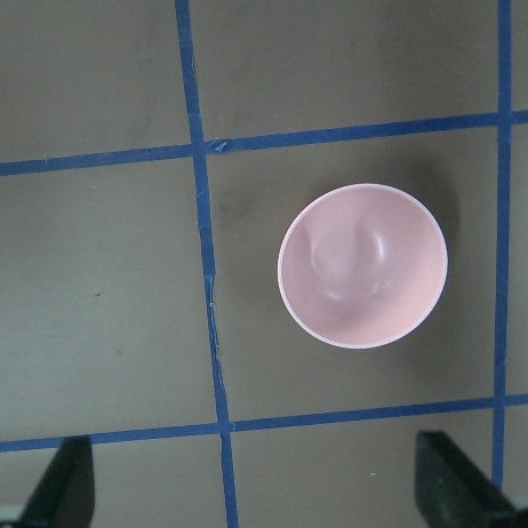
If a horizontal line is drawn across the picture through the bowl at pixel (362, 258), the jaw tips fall below it.
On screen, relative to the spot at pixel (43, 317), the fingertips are lower.
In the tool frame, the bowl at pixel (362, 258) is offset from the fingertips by 0.10 meters to the right, 0.03 meters up and 0.26 meters forward.
